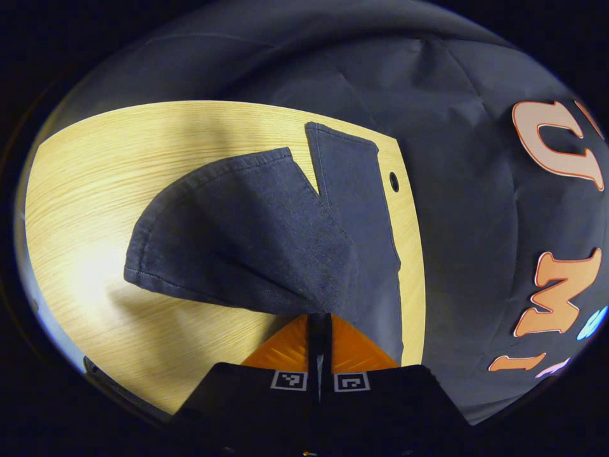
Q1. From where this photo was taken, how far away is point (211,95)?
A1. 18.8 inches

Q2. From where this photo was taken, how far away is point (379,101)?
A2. 20.9 inches

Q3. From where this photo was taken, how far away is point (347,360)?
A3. 3.1 inches

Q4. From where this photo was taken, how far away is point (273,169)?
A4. 8.2 inches

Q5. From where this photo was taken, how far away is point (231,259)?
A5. 6.5 inches

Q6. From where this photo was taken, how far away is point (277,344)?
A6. 3.8 inches

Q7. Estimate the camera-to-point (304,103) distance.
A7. 23.5 inches

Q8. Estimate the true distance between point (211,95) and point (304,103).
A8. 13.0 inches

